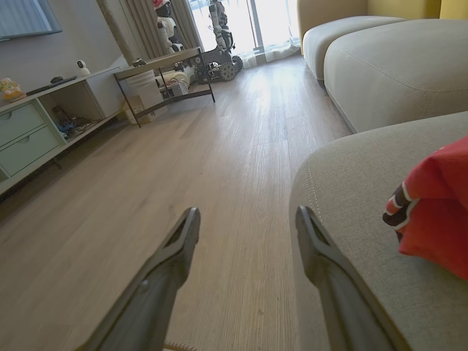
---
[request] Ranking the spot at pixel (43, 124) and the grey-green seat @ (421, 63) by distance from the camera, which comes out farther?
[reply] spot at pixel (43, 124)
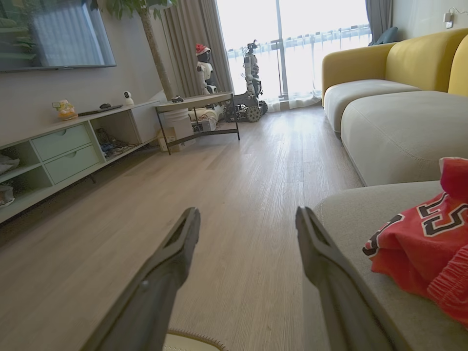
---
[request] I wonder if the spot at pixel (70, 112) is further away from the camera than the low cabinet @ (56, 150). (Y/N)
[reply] Y
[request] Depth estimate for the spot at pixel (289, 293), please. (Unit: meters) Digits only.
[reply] 0.69
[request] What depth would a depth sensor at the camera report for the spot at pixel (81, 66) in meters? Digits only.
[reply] 2.10
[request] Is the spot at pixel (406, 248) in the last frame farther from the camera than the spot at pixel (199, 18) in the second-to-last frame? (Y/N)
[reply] N
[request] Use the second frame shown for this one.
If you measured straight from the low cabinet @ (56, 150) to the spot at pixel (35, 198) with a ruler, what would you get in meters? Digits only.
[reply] 0.32
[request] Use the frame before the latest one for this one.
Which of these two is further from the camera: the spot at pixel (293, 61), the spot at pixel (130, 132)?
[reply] spot at pixel (293, 61)
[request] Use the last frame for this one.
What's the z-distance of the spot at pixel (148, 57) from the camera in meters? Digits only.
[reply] 3.02
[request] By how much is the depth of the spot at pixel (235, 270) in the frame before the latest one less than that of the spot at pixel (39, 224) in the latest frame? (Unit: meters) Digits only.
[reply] 0.87
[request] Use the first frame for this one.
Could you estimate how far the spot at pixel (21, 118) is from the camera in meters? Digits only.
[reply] 1.45
